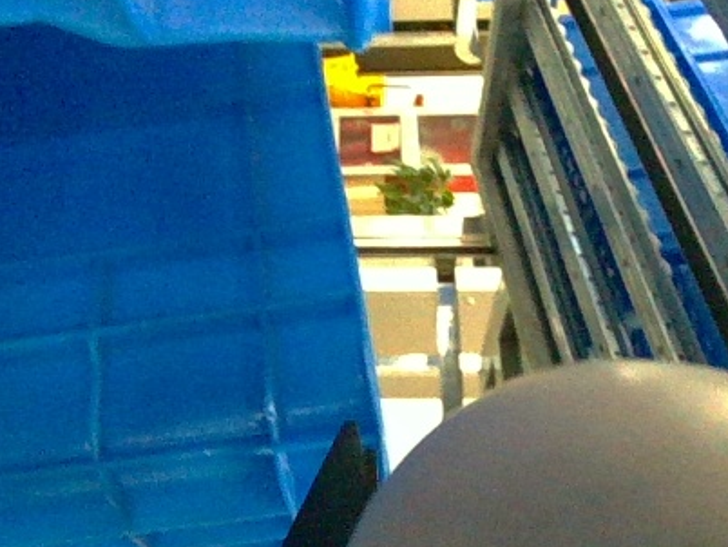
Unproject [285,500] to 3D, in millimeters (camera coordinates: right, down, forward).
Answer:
(-24, 68, 217)

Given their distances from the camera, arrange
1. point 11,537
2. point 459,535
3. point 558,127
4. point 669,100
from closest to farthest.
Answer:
1. point 459,535
2. point 11,537
3. point 669,100
4. point 558,127

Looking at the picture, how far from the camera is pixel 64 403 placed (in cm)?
20.4

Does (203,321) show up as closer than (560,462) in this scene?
No

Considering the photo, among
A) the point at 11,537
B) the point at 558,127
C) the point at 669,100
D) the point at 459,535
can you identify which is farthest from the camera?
the point at 558,127

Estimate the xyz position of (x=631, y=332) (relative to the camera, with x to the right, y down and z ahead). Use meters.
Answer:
(0.365, 0.081, 1.007)

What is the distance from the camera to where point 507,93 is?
136.6cm

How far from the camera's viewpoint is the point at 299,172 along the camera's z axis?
248 millimetres

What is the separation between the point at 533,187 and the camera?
1324mm

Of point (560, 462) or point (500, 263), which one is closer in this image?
point (560, 462)

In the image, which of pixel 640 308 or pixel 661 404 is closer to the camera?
pixel 661 404

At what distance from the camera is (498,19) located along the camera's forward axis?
1.198m

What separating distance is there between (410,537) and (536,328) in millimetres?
1249

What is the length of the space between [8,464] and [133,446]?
35 millimetres

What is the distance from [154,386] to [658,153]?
2.245 ft

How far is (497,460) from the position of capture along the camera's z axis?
76mm

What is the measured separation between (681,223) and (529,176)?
60.7 centimetres

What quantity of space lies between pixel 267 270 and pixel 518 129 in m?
1.237

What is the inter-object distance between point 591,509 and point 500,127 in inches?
56.24

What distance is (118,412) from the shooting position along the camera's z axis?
0.202m

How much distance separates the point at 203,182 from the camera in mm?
245

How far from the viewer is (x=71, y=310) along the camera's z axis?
21.8 centimetres

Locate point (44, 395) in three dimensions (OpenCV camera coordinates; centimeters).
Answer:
(-9.0, 3.5, 20.5)
